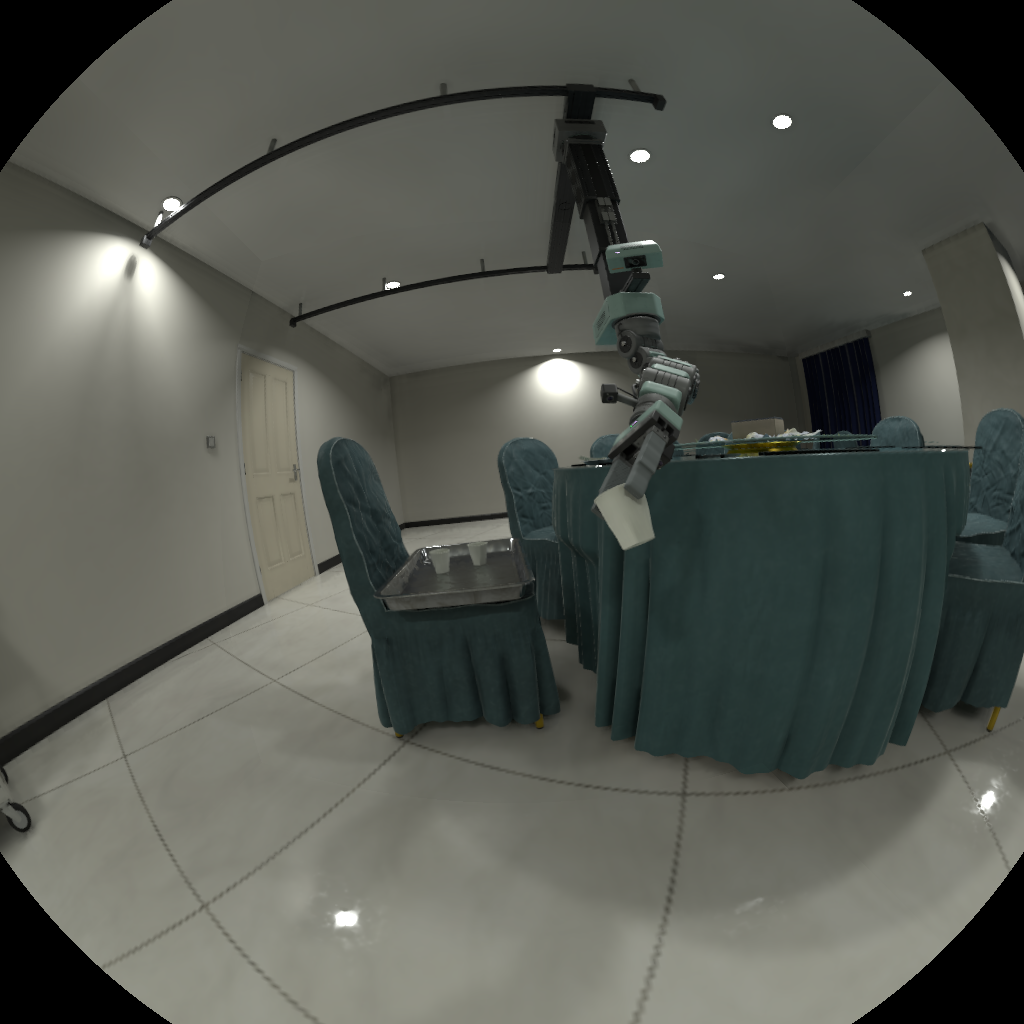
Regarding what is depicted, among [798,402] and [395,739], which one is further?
[798,402]

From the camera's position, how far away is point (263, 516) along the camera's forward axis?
2503 mm

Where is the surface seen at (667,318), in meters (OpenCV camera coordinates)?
(2.048, -2.549, 4.128)

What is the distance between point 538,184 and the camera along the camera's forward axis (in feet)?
5.538

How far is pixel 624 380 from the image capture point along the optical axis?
5669 millimetres

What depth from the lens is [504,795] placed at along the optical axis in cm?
72.9

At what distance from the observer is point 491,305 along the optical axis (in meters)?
3.592

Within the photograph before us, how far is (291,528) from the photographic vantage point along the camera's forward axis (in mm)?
2890

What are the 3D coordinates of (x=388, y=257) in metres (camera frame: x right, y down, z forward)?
(-0.978, -2.015, 2.340)

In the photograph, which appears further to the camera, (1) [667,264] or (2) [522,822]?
(1) [667,264]

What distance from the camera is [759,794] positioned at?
1.785 ft

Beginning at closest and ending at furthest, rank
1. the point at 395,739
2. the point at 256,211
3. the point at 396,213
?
the point at 395,739
the point at 256,211
the point at 396,213

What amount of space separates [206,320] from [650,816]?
11.132 ft

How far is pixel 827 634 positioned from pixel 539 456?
5.314 feet

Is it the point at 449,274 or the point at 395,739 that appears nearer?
the point at 395,739

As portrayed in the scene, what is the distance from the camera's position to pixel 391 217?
1.842 m

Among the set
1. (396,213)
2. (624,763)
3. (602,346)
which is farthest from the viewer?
(602,346)

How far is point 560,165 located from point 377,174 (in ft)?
3.380

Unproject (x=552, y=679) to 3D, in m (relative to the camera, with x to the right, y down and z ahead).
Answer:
(0.116, 0.478, 0.980)

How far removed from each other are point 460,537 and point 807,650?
4269mm

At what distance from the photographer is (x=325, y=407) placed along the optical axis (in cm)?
361.9

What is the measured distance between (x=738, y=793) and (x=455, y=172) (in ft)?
9.633

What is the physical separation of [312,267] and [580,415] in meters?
4.490
